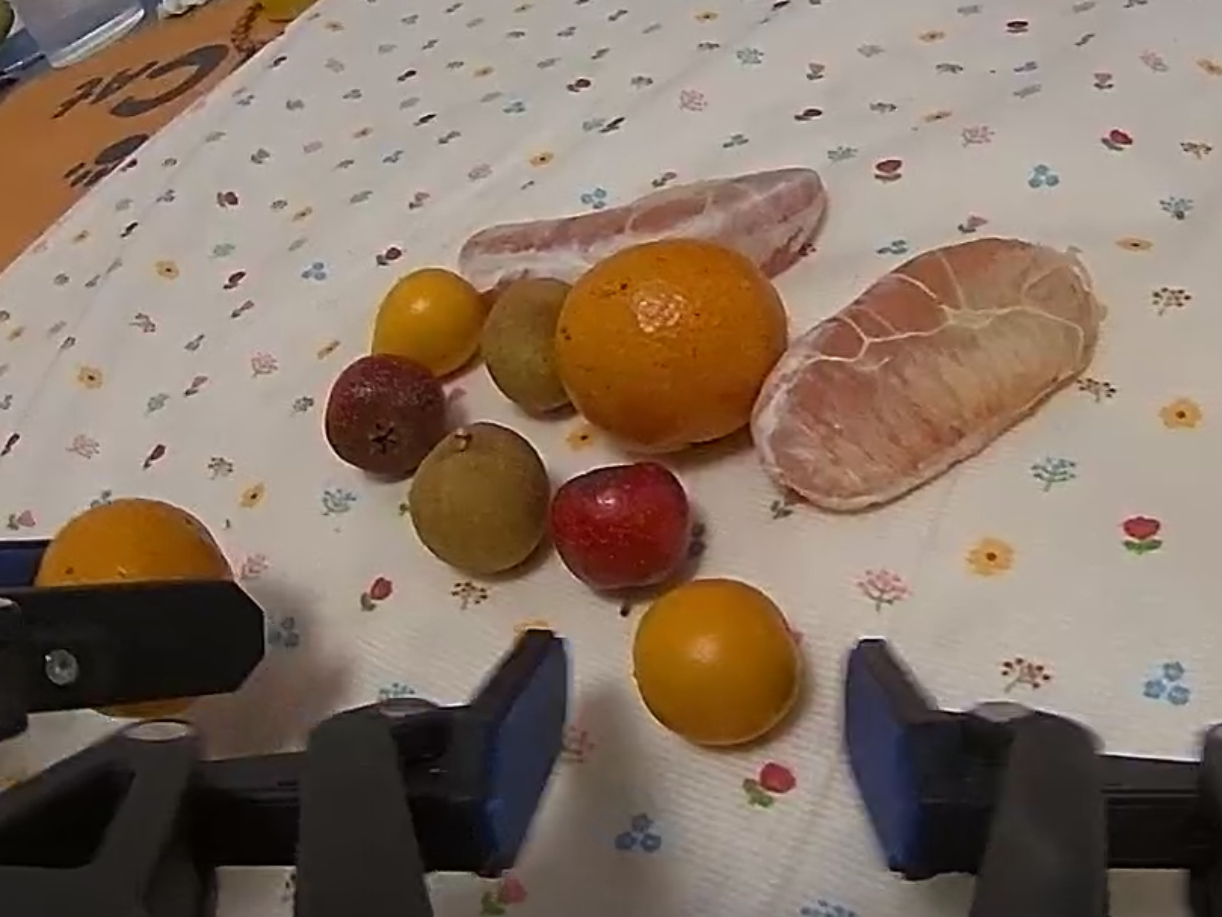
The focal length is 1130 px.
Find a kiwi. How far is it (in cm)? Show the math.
Location: (482, 493)
Opposite edges: (438, 558), (528, 444)
Span in pixels = √((528 − 438)² + (558 − 444)²) = 145 px
Physical span ≈ 2.7 cm
Depth = focal length × physical span / span in pixels = 1130 × 2.7 / 145 = 21.0 cm
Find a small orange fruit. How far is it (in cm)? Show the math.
Location: (666, 343)
Opposite edges: (616, 437), (716, 245)
Span in pixels = √((716 − 616)² + (437 − 245)²) = 216 px
Physical span ≈ 4.0 cm
Depth = focal length × physical span / span in pixels = 1130 × 4.0 / 216 = 20.9 cm
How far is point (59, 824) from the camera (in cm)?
7.3
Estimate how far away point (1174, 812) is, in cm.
8.5
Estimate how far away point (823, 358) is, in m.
0.204
